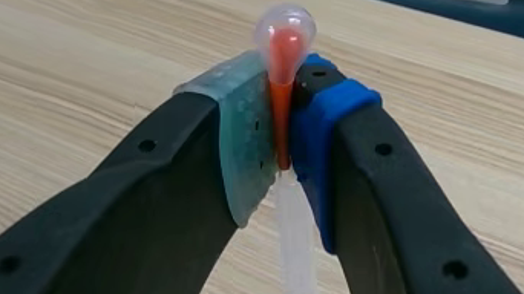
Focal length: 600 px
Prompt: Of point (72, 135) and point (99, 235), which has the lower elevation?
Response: point (72, 135)

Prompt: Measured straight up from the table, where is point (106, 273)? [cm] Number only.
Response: 16.3

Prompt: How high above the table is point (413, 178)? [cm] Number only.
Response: 16.7

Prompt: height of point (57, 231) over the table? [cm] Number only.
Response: 16.9

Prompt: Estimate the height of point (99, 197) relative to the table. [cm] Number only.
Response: 16.8

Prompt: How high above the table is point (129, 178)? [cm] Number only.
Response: 16.7

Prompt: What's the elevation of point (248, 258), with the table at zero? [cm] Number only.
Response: 0.0

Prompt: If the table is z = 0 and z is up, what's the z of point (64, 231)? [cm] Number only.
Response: 16.9

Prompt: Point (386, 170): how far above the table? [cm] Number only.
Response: 16.7

